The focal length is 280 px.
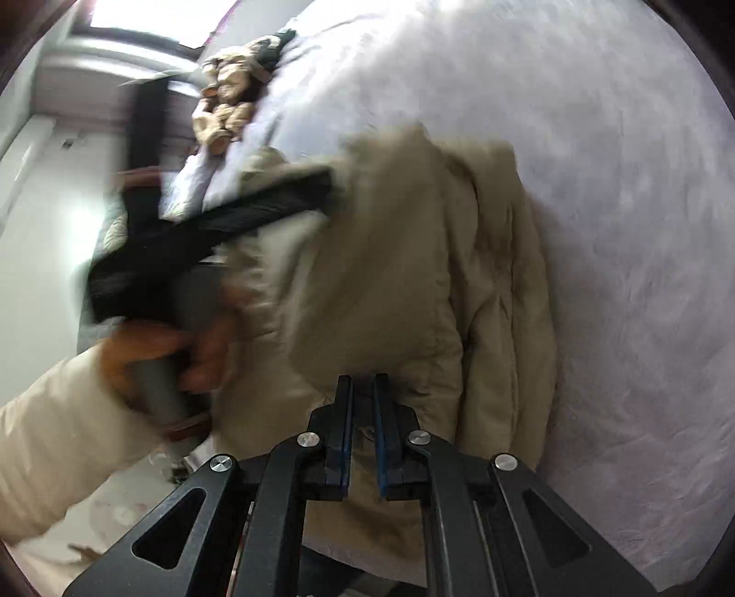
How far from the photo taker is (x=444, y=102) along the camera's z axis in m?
0.223

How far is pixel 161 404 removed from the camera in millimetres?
120

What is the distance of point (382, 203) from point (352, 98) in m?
0.352

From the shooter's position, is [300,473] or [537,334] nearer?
[300,473]

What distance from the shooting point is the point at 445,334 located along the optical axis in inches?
4.80

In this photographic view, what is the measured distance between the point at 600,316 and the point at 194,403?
0.244 m

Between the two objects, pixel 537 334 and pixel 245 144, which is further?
pixel 245 144

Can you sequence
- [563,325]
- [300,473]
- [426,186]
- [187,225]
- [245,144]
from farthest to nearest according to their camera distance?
[245,144] → [563,325] → [426,186] → [187,225] → [300,473]

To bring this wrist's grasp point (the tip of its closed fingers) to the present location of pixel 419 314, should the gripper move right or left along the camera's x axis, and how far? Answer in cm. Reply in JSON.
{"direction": "right", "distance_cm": 2.4}

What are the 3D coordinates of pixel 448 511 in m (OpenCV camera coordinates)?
(0.019, 0.043, 0.049)

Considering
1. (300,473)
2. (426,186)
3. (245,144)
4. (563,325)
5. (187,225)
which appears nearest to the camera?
(300,473)

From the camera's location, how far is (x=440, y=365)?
122mm

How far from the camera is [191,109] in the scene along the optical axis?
135.4cm

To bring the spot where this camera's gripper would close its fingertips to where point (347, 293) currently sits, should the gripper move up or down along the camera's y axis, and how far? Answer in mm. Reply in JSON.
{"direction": "up", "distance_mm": 45}

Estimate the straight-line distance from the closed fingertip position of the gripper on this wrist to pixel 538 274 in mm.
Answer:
116

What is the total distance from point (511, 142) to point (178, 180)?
74.93 inches

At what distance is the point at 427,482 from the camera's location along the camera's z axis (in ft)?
0.206

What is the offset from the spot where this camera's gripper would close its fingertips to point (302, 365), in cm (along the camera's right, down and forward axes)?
(-2.9, -1.1, 0.4)

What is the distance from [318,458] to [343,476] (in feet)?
0.034

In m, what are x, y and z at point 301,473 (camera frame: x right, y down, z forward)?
(-0.016, 0.043, 0.067)

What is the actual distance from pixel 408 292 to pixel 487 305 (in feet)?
0.133

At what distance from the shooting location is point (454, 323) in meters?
0.124

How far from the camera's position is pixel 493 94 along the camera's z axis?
7.20 inches

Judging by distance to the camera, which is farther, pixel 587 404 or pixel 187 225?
pixel 587 404

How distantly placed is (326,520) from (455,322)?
0.122 meters

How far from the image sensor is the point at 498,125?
0.181 metres

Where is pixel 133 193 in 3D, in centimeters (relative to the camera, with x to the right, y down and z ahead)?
(-9.7, -5.1, 8.4)
